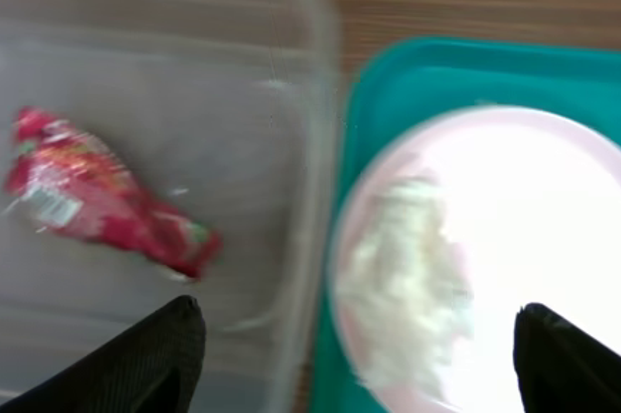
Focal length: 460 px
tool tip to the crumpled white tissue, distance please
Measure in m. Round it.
0.17 metres.
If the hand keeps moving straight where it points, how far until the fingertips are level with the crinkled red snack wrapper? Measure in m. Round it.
0.14 metres.
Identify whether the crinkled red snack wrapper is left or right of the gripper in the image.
Left.
